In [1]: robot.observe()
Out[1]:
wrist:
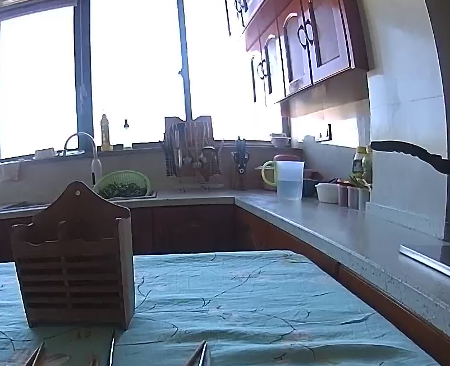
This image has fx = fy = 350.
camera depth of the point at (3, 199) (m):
1.83
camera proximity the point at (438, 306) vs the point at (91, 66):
point at (438, 306)
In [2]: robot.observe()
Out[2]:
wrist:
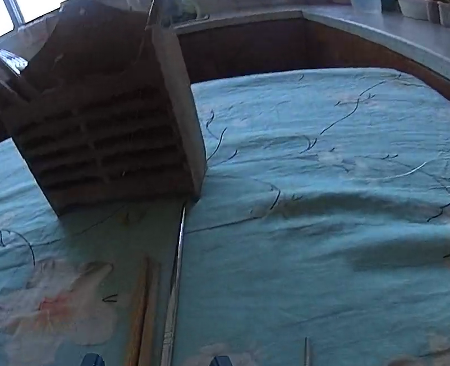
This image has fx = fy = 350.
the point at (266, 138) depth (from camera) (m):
0.35
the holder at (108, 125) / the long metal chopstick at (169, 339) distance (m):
0.16
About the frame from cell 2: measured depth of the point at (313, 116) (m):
0.38
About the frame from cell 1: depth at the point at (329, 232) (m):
0.75
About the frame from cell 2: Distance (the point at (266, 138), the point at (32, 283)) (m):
0.26
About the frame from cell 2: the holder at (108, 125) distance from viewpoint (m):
0.25
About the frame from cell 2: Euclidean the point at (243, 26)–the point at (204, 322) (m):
1.24
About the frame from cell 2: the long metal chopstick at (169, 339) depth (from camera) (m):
0.16
